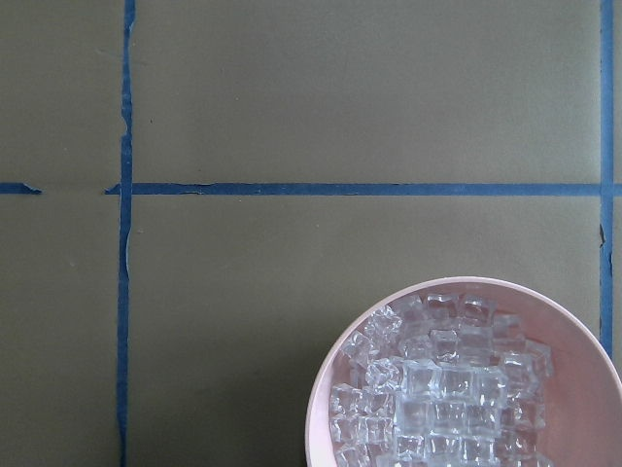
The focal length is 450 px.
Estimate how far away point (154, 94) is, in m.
0.39
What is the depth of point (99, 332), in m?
0.39
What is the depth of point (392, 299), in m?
0.28
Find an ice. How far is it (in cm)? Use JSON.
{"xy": [344, 396], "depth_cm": 33.1}
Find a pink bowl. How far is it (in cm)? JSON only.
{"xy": [581, 435], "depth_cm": 30.9}
